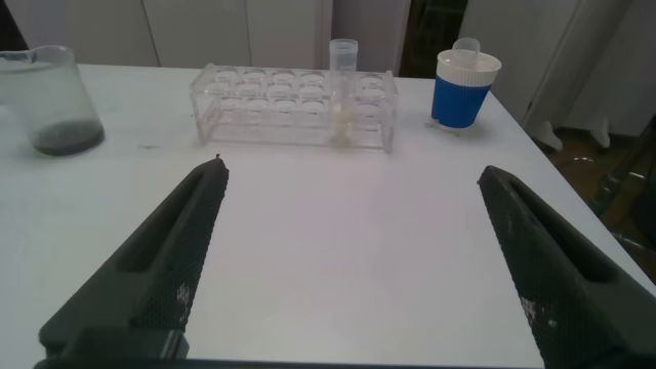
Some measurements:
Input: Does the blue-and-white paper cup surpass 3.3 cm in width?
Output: yes
